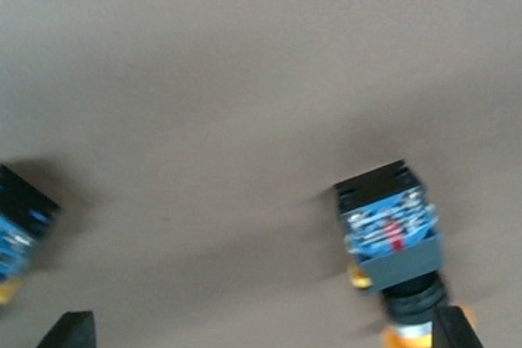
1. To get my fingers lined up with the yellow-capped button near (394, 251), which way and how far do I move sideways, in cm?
4.6 centimetres right.
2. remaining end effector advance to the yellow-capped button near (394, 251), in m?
0.061 metres.
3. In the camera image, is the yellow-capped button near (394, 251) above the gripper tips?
Yes.
